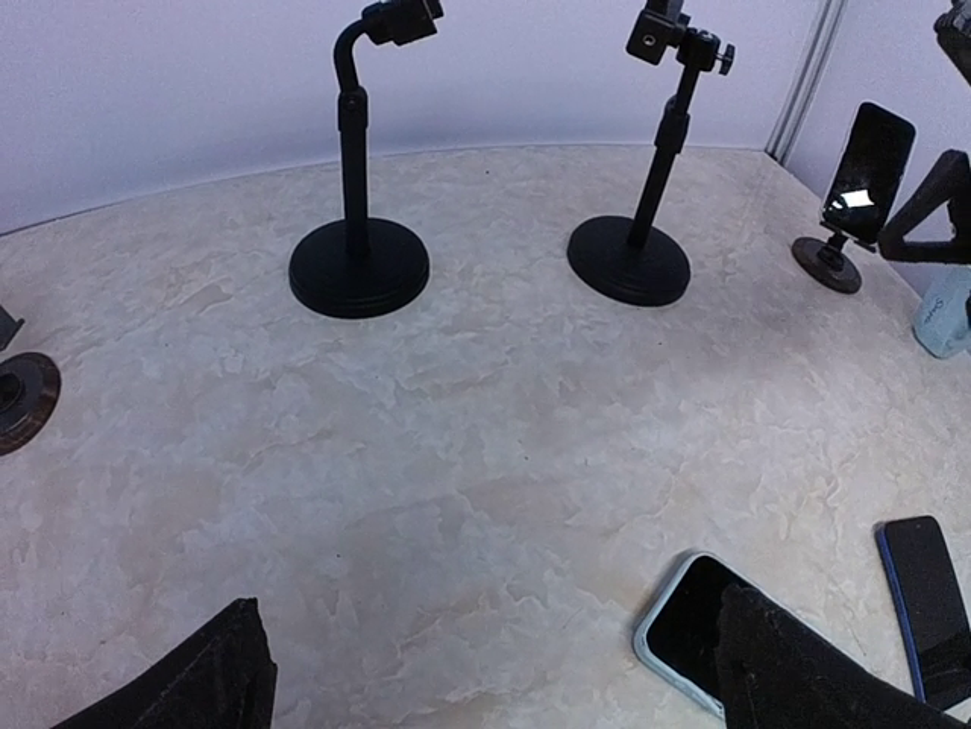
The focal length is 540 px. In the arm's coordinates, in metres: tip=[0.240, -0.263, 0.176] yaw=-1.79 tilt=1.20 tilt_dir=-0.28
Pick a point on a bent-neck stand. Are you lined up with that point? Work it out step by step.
Bent-neck stand: at (361, 266)
Going straight down, the gripper lands at: (442, 710)
Error right in the picture ≈ -0.072 m
Error up in the picture ≈ 0.297 m
Picture right, in the arm's axes = (cos(yaw), sin(yaw)) = (cos(-1.79), sin(-1.79)) = (-0.217, -0.976)
Picture up, in the arm's axes = (-sin(yaw), cos(yaw)) = (0.976, -0.217)
Move = error right · picture right + error up · picture up = -0.072 · (-0.217, -0.976) + 0.297 · (0.976, -0.217) = (0.305, 0.006) m
Goal = tip + move = (0.240, -0.263) + (0.305, 0.006) = (0.545, -0.257) m
Length of the move = √(0.305² + 0.006²) = 0.305 m
Lined up (within 0.02 m)? 0.305 ≥ 0.02, so no
